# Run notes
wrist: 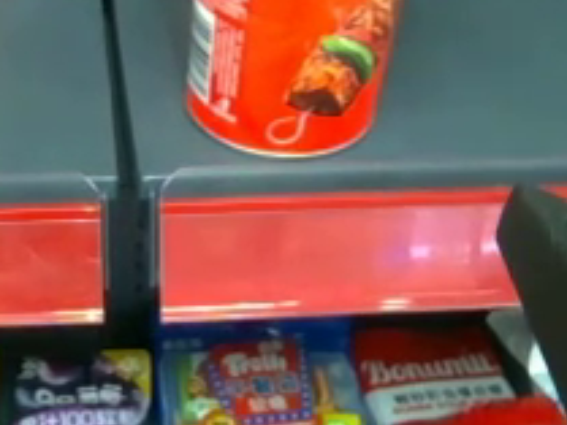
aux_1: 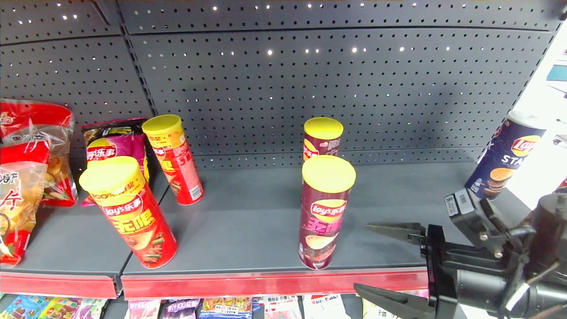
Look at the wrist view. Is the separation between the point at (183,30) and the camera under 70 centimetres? Yes.
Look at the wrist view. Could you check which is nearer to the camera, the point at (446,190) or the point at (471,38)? point at (446,190)
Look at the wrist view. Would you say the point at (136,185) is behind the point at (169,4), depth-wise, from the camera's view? No.
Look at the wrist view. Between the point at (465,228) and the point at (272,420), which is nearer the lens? point at (465,228)
